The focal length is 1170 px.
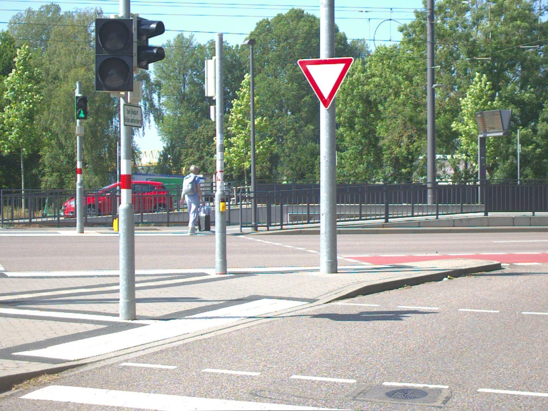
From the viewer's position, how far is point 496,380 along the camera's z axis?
8.97m

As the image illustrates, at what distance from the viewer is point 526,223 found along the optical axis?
30.6m

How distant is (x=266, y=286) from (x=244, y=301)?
63.7 inches

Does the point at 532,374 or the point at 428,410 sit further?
the point at 532,374

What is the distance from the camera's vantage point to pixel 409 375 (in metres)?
9.14

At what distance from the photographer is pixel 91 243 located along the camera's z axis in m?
23.5

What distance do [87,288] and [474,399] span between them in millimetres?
8122

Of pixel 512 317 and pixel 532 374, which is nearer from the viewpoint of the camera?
pixel 532 374

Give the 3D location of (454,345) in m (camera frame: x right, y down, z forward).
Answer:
(1.66, 1.28, 10.73)

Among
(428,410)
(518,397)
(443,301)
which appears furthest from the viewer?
(443,301)

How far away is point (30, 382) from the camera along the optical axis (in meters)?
8.50

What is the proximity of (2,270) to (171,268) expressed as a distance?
2.57 meters

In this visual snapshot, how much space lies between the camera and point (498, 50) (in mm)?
77812

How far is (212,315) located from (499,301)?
380 cm

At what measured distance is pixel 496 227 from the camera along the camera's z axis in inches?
1170

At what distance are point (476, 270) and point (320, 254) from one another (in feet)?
13.3

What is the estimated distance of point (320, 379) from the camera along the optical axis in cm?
889

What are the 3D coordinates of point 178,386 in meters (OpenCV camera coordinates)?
(-0.69, 1.30, 8.52)

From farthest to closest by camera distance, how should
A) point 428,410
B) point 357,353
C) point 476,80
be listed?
point 476,80, point 357,353, point 428,410

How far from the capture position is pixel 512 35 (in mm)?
78920

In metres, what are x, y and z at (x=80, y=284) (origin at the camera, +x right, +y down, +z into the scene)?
(-2.60, 1.06, 15.82)

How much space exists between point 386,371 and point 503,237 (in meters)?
18.1

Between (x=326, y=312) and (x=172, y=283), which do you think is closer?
(x=326, y=312)
